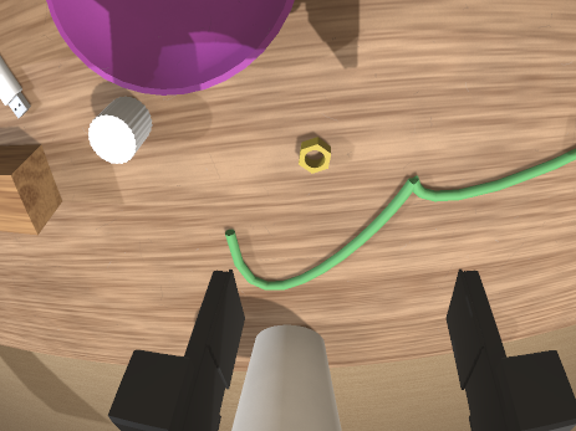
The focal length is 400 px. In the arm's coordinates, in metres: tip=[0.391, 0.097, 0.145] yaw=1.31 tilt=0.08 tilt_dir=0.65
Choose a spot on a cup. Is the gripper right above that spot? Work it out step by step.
Cup: pixel (288, 400)
Where the gripper would land: (332, 132)
Gap right in the image ≈ -0.037 m
Gap up in the image ≈ -0.162 m
Image right, in the arm's axes = (cos(yaw), sin(yaw)) = (cos(1.31), sin(1.31)) = (0.258, 0.966)
Image up, in the arm's axes = (-sin(yaw), cos(yaw)) = (-0.966, 0.258)
Move = gap right * image right + gap up * image up = -0.037 * (0.258, 0.966) + (-0.162) * (-0.966, 0.258) = (0.147, -0.078) m
Goal = tip + move = (0.391, 0.097) + (0.147, -0.078) = (0.538, 0.019) m
Length of the move = sqrt(0.147^2 + (-0.078)^2) = 0.166 m
Lined up (within 0.02 m)? 0.166 >= 0.02, so no
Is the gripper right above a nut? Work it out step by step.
Nut: pixel (317, 163)
Where the gripper would land: (332, 132)
Gap right in the image ≈ -0.009 m
Gap up in the image ≈ -0.016 m
Image right, in the arm's axes = (cos(yaw), sin(yaw)) = (cos(1.31), sin(1.31)) = (0.258, 0.966)
Image up, in the arm's axes = (-sin(yaw), cos(yaw)) = (-0.966, 0.258)
Move = gap right * image right + gap up * image up = -0.009 * (0.258, 0.966) + (-0.016) * (-0.966, 0.258) = (0.013, -0.013) m
Goal = tip + move = (0.391, 0.097) + (0.013, -0.013) = (0.404, 0.084) m
Length of the move = sqrt(0.013^2 + (-0.013)^2) = 0.018 m
Lined up (within 0.02 m)? 0.018 < 0.02, so yes
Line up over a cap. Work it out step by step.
Cap: pixel (120, 129)
Where the gripper would land: (332, 132)
Gap right in the image ≈ -0.107 m
Gap up in the image ≈ 0.020 m
Image right, in the arm's axes = (cos(yaw), sin(yaw)) = (cos(1.31), sin(1.31)) = (0.258, 0.966)
Image up, in the arm's axes = (-sin(yaw), cos(yaw)) = (-0.966, 0.258)
Move = gap right * image right + gap up * image up = -0.107 * (0.258, 0.966) + 0.020 * (-0.966, 0.258) = (-0.047, -0.098) m
Goal = tip + move = (0.391, 0.097) + (-0.047, -0.098) = (0.344, -0.001) m
Length of the move = sqrt((-0.047)^2 + (-0.098)^2) = 0.109 m
Lined up before the move (within 0.02 m)? 0.109 >= 0.02, so no
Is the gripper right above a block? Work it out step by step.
Block: pixel (1, 188)
Where the gripper would land: (332, 132)
Gap right in the image ≈ -0.201 m
Gap up in the image ≈ -0.005 m
Image right, in the arm's axes = (cos(yaw), sin(yaw)) = (cos(1.31), sin(1.31)) = (0.258, 0.966)
Image up, in the arm's axes = (-sin(yaw), cos(yaw)) = (-0.966, 0.258)
Move = gap right * image right + gap up * image up = -0.201 * (0.258, 0.966) + (-0.005) * (-0.966, 0.258) = (-0.047, -0.195) m
Goal = tip + move = (0.391, 0.097) + (-0.047, -0.195) = (0.344, -0.098) m
Length of the move = sqrt((-0.047)^2 + (-0.195)^2) = 0.201 m
Lined up (within 0.02 m)? 0.201 >= 0.02, so no
